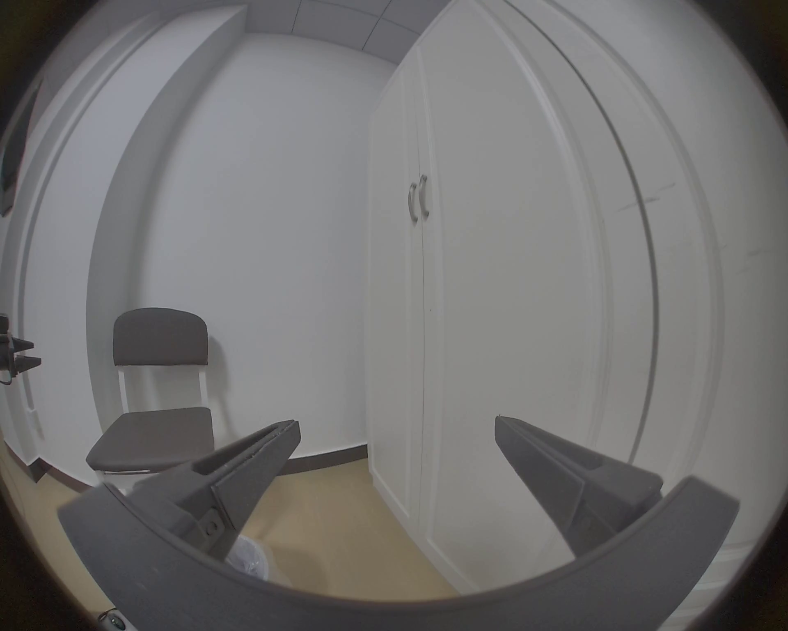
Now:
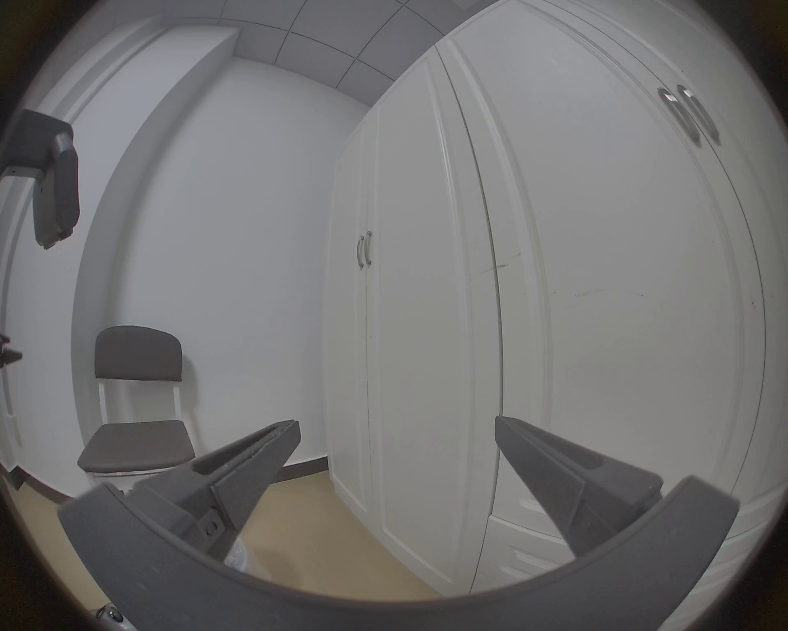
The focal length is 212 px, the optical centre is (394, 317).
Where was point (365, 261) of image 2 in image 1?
[419, 212]
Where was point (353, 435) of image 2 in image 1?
[400, 431]
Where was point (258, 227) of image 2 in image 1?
[289, 193]
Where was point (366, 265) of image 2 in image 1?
[421, 218]
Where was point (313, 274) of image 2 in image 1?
[352, 242]
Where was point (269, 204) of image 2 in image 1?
[299, 168]
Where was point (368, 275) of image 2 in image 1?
[425, 230]
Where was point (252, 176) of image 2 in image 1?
[279, 140]
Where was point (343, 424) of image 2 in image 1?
[388, 416]
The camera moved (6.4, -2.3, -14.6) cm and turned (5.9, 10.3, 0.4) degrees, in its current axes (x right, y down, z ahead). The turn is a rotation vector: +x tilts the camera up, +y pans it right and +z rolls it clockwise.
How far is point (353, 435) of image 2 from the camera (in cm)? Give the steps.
Match in image 1: (400, 431)
Lens distortion: too large to triangulate
Estimated depth ~ 67.4 cm
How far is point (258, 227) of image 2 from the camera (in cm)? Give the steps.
Match in image 1: (289, 193)
Lens distortion: too large to triangulate
Estimated depth ~ 95.4 cm
